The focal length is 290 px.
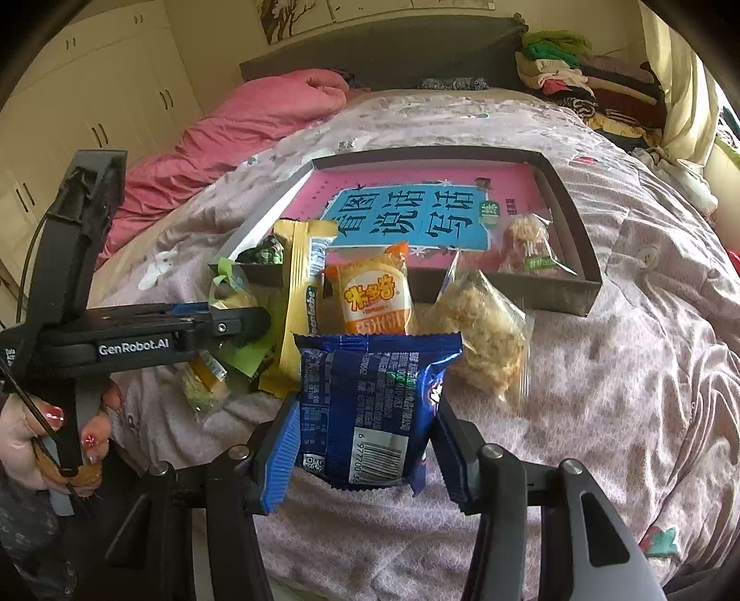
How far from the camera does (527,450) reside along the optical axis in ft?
0.366

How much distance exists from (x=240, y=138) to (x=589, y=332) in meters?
0.853

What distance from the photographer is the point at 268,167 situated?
47.6 centimetres

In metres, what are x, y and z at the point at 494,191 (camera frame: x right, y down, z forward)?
(0.130, -0.134, 0.245)

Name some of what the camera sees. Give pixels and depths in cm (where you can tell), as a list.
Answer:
- pink quilt [241,125]: 58.3 cm
- clear flaky packet [486,338]
- blue packet [370,407]: 10.1 cm
- dark shallow box [571,296]: 13.3 cm
- orange packet [375,296]: 14.1 cm
- yellow packet [301,296]: 15.2 cm

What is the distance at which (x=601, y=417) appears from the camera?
0.337 ft

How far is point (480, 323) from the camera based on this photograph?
0.399 feet

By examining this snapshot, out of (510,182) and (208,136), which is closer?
(510,182)

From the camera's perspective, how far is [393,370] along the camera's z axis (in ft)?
0.331

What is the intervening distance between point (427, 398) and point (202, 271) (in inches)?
10.26

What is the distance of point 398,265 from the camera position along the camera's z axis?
142 millimetres

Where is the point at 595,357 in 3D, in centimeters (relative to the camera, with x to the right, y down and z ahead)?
(13.3, 2.0, 12.4)

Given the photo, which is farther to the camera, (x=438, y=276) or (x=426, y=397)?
(x=438, y=276)

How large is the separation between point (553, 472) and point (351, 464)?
73 mm

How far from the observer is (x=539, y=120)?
0.500 metres

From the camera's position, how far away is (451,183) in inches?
10.67

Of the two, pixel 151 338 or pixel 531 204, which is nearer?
pixel 151 338

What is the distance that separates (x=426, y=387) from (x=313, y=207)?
269mm
